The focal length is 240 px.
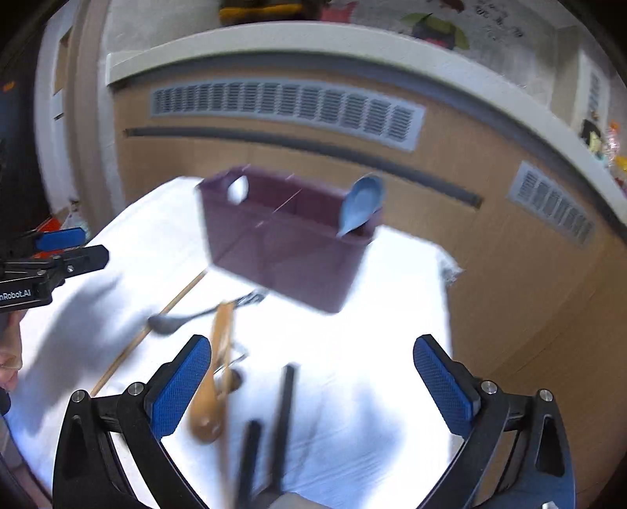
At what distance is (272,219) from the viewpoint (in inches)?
8.15

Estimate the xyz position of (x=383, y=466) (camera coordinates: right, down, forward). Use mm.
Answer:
(61, 170, 144)

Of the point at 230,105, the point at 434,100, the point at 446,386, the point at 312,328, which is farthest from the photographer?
the point at 230,105

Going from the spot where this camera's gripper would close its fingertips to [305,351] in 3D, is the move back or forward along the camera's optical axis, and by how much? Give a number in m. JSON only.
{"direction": "forward", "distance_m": 0.096}

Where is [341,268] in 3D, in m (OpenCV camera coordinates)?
(0.027, 0.002, 0.215)

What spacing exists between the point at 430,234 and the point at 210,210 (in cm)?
37.5

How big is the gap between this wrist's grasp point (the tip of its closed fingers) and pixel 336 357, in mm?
112

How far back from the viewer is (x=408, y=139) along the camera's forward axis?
0.326 meters

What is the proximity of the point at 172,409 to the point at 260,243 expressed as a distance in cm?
18.2

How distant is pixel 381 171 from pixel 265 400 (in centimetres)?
37.8

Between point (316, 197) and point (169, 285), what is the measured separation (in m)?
0.203

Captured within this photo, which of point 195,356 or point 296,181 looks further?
point 296,181

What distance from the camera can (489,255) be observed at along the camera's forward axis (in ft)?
1.283

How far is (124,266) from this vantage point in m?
0.259

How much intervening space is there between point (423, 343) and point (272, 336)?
0.549 feet

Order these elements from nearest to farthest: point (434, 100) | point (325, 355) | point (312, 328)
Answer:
point (325, 355), point (312, 328), point (434, 100)

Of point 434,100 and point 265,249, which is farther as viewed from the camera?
point 434,100

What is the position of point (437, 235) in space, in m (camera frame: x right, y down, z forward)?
(0.235, -0.058, 0.408)

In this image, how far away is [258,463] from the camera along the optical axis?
0.454 ft

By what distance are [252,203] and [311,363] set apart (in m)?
0.204

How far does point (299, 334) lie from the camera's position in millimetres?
239

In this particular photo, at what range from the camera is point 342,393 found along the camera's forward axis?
196mm

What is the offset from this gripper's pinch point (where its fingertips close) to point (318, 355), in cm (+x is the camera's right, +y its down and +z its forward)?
(0.5, 5.1, 9.5)

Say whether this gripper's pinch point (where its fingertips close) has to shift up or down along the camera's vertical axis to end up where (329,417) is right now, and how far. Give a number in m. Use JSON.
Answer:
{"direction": "down", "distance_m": 0.094}

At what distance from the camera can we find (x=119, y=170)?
0.540m

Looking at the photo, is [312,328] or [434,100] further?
[434,100]

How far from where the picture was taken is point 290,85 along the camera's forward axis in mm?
320
